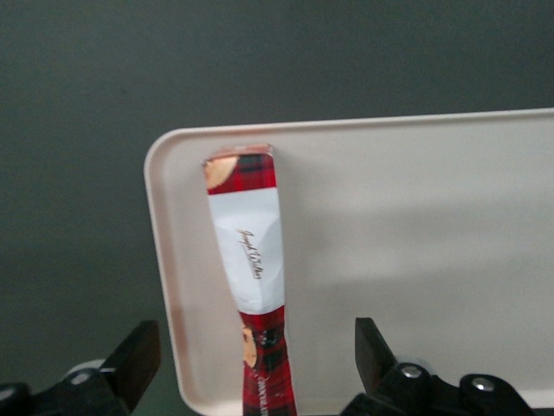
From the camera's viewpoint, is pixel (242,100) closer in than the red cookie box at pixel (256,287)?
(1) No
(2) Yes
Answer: 1
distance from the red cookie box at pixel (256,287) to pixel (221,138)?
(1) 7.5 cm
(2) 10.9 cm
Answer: 2
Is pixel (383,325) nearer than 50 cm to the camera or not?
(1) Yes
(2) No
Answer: 1
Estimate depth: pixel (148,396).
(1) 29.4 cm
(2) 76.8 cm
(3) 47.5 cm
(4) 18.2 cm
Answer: 1
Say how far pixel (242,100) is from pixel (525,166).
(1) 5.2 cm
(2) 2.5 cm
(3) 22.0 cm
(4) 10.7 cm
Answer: 3
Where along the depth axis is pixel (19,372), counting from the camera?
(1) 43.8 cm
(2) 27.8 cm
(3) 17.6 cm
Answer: 2
